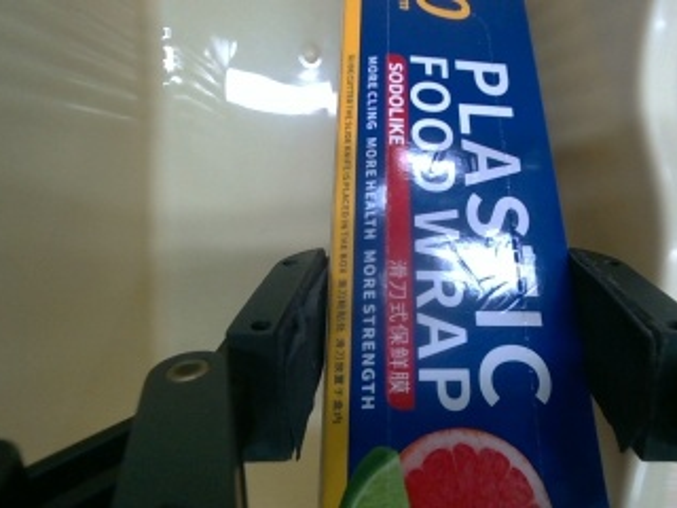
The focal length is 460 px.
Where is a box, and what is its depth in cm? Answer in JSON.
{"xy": [460, 428], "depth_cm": 8.0}
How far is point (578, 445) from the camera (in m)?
0.082
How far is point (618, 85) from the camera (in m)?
0.106
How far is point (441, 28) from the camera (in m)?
0.115
